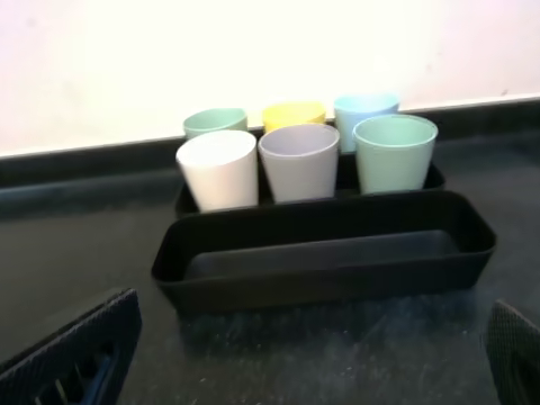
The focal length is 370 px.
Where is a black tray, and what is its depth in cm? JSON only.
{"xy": [403, 243], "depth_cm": 32.8}
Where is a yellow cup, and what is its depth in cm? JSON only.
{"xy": [293, 110], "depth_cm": 42.1}
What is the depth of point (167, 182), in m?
0.481
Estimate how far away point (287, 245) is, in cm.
34.5
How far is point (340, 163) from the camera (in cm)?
38.2
